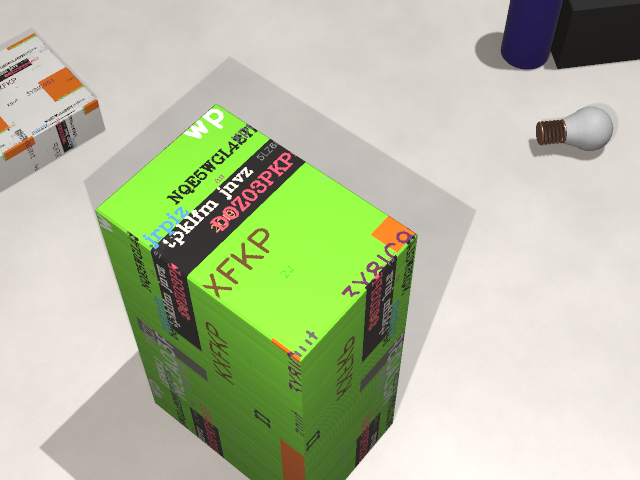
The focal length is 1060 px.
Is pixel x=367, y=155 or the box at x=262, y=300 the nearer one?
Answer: box at x=262, y=300
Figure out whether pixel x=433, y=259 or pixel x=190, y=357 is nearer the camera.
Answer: pixel x=190, y=357
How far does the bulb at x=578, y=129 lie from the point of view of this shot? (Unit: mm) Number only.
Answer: 592
